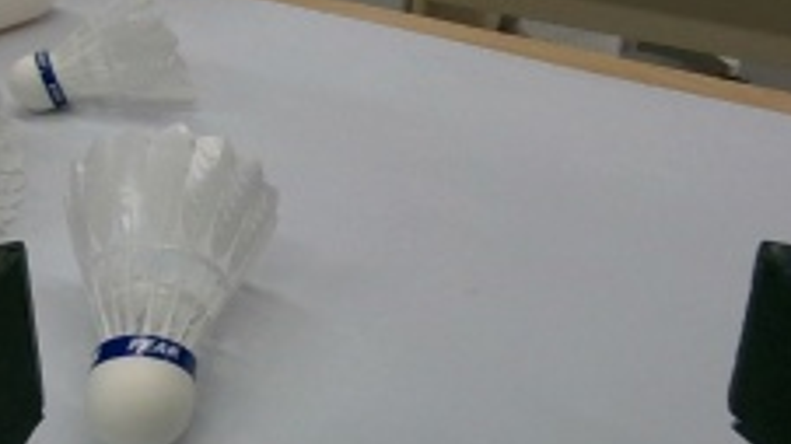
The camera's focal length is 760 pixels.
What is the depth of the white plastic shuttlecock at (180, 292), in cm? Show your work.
Actual size ≈ 7.2 cm
Opposite edges: (164, 132), (192, 403)
Apparent size = √((192 − 164)² + (403 − 132)²) = 272 px
Depth = focal length × actual size ÷ apparent size = 760 × 7.2 ÷ 272 = 20.1 cm
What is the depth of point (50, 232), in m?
0.266
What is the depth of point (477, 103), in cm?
37.3
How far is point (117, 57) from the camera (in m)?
0.331
